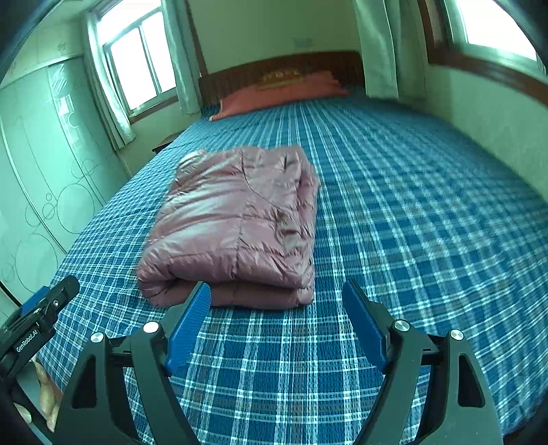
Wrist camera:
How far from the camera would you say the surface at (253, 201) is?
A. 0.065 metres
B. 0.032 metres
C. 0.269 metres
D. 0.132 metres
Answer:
C
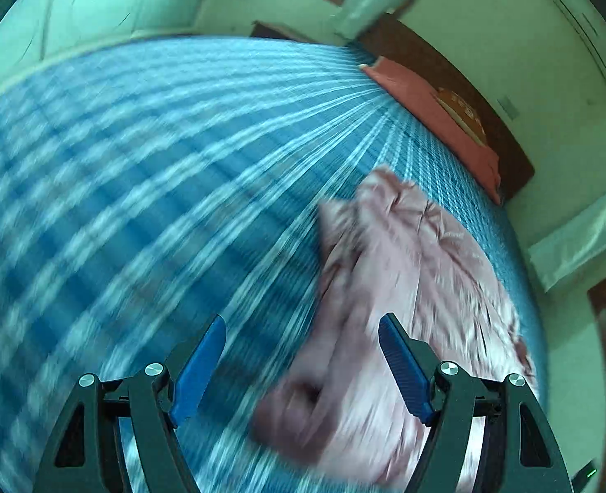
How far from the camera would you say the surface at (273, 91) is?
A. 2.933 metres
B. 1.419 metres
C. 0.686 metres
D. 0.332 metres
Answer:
D
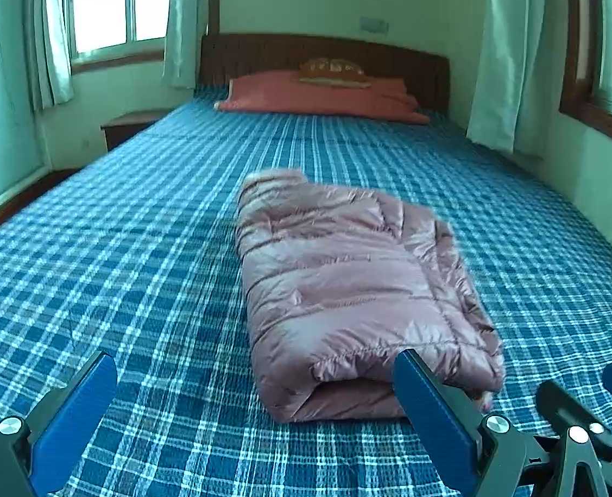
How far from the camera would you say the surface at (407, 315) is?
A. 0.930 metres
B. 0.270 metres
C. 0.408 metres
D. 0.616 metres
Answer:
B
